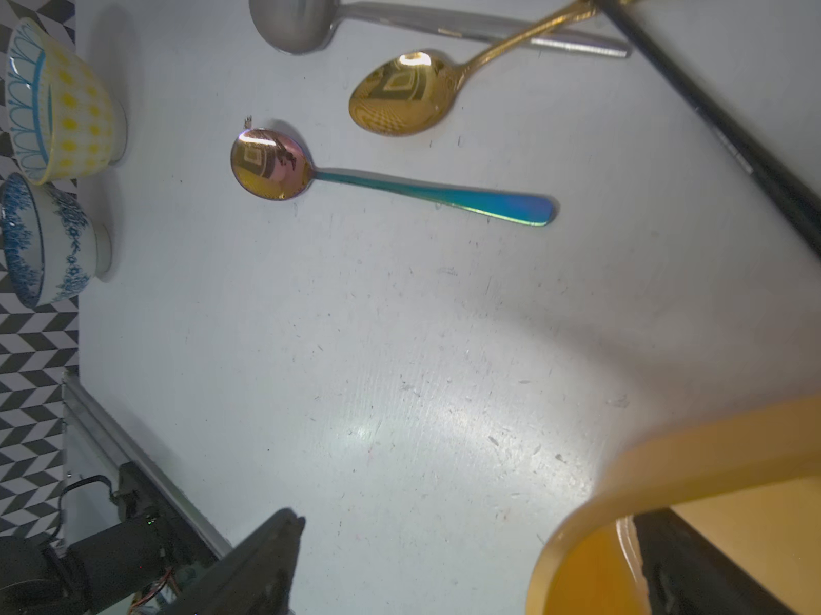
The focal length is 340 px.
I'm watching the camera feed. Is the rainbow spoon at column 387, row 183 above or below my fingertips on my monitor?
above

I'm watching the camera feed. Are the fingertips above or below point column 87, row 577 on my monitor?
above

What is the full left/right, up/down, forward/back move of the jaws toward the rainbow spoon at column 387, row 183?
left: 0.034 metres, up: 0.066 metres and forward: 0.133 metres

